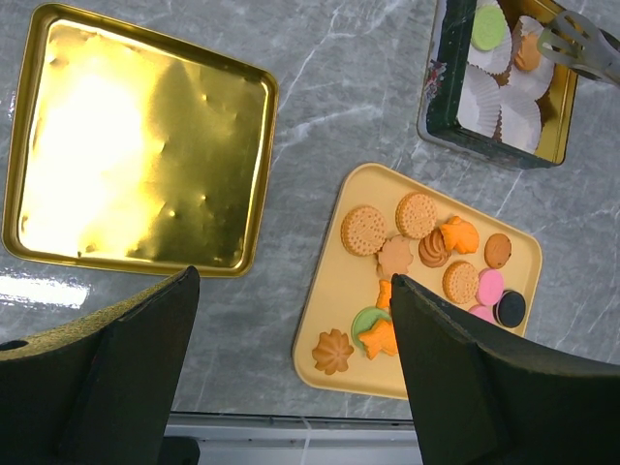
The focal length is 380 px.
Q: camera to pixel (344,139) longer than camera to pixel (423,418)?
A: yes
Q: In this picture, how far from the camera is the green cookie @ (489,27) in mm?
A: The green cookie @ (489,27) sits about 410mm away.
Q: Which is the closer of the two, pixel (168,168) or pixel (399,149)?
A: Pretty sure it's pixel (168,168).
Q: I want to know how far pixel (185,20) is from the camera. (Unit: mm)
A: 297mm from the camera.
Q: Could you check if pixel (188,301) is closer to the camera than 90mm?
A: no
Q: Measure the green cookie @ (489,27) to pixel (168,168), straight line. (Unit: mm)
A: Estimated: 372mm.
